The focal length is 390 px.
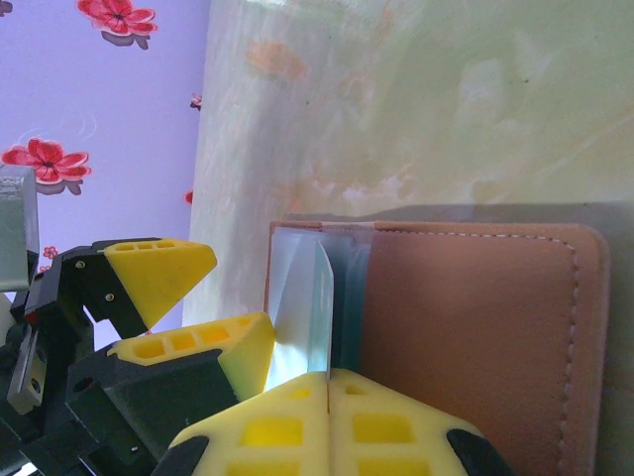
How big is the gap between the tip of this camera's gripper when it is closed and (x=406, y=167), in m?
0.064

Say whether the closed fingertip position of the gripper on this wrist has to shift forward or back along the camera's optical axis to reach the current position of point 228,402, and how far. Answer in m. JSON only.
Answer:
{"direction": "forward", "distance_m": 0.049}

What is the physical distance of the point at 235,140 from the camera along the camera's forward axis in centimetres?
34.2

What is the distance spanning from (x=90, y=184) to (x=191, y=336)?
0.601m

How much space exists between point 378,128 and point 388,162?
0.014 metres

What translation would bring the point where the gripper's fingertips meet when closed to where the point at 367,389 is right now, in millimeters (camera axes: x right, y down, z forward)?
(8, -5, -13)

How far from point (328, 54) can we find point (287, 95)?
0.170ft

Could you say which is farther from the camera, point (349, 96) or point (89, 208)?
point (89, 208)

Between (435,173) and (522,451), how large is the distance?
2.49 inches

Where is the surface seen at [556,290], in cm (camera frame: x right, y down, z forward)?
(3.8, 0.8, 6.1)

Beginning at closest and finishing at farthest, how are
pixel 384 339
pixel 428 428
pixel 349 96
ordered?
pixel 428 428 < pixel 384 339 < pixel 349 96

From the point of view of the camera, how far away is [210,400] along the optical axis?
13.8 cm

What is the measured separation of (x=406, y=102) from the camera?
113 millimetres

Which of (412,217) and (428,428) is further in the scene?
(412,217)

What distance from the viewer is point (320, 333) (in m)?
0.130

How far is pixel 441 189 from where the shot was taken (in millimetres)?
96

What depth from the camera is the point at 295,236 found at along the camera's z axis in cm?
16.0

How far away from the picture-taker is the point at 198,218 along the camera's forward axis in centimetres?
53.3

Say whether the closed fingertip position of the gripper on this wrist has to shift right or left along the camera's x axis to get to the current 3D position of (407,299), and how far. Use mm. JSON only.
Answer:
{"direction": "right", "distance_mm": 19}

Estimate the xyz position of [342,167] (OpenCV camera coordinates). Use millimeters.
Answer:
(9, -27, 147)

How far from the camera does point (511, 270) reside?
0.224 ft

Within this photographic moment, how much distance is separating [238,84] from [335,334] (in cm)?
29.5

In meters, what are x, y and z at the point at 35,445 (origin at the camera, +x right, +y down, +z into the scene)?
(-0.099, 0.072, 0.133)

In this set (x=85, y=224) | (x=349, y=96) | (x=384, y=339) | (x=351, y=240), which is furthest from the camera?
(x=85, y=224)

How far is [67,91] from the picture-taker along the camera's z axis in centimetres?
62.2

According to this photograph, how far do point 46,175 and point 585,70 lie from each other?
72.9cm
